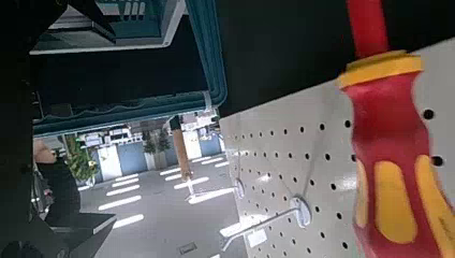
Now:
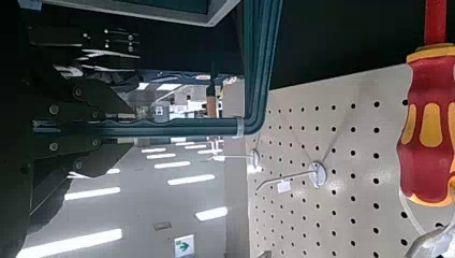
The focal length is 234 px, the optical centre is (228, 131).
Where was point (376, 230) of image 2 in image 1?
out of view
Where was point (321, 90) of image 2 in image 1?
[285, 109]
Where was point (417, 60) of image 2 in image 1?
[348, 88]
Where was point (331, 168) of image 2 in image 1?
[313, 205]
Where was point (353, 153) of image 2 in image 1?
[333, 187]
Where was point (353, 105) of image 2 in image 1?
[322, 126]
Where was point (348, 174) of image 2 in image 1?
[333, 214]
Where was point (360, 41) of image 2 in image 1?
[317, 43]
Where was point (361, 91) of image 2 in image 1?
[327, 109]
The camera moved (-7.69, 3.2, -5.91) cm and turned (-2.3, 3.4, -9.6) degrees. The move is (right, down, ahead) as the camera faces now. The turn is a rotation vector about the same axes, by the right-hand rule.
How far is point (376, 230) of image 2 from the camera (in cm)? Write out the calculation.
Same point in image 1: out of view, so can't triangulate
Depth ~ 26.9 cm
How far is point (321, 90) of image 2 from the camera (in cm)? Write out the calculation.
Same point in image 1: (285, 109)
Lens distortion: small
Without the rotation = (285, 109) rotated by (2.3, -3.4, 9.6) degrees = (274, 108)
Parallax in x = 274 - 321 = -47 px
Pixels from centre = 274 - 228 = 46 px
Depth = (focal length * move right - pixels from centre * move ahead) / parallax = (234 * (-7.69) - 46 * (-5.91)) / (-47) = (-1799.46 - (-271.86)) / (-47) = -1527.6 / (-47) = 32.5 cm
